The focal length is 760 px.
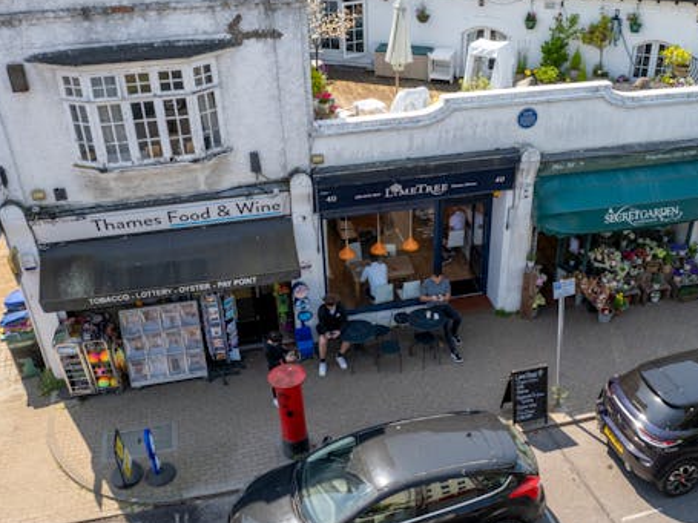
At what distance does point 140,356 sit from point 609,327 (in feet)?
30.9

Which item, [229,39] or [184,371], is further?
[184,371]

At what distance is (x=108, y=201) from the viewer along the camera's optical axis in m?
13.3

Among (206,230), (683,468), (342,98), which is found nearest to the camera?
(683,468)

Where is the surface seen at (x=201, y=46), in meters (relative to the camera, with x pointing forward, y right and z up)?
(12.22, -2.29, 3.36)

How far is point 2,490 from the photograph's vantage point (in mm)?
12472

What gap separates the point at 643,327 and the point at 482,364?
12.2ft

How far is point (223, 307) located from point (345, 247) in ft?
9.86

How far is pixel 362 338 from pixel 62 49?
23.0ft

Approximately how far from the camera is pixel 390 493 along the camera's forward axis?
992cm

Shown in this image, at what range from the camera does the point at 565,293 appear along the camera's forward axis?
13599 mm

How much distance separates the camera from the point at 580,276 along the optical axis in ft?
51.5

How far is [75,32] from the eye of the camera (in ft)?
39.3

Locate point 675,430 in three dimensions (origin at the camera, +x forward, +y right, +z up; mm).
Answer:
(11029, 4871, -2515)

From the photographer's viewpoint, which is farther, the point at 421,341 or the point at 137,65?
the point at 421,341

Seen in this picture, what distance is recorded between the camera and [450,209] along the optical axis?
16.7 meters

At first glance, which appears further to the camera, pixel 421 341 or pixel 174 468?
pixel 421 341

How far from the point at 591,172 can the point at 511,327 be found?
3.56 m

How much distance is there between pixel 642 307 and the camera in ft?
53.3

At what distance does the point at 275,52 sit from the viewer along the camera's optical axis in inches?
504

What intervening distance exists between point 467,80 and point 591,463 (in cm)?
843

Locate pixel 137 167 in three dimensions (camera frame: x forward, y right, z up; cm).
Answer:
(1297, -350, 155)

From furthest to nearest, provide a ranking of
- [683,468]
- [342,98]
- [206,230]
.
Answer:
[342,98] → [206,230] → [683,468]
